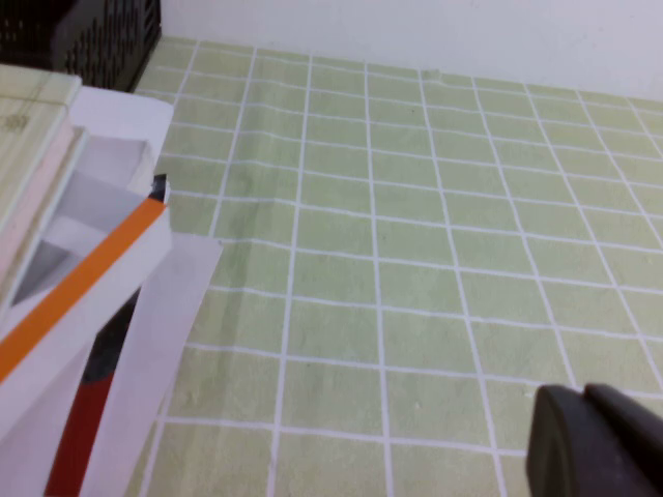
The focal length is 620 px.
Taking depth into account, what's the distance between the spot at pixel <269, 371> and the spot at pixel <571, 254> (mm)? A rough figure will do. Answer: 215 millimetres
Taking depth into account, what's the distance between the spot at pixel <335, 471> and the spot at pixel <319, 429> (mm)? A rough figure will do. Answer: 20 millimetres
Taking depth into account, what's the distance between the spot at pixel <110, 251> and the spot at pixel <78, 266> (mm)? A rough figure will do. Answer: 10 millimetres
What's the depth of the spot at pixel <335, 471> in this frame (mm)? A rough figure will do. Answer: 263 millimetres
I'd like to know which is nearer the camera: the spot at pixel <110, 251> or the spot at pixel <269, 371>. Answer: the spot at pixel <110, 251>
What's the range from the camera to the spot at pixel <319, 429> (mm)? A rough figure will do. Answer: 276 millimetres
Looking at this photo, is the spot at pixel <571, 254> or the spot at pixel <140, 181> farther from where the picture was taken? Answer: the spot at pixel <571, 254>
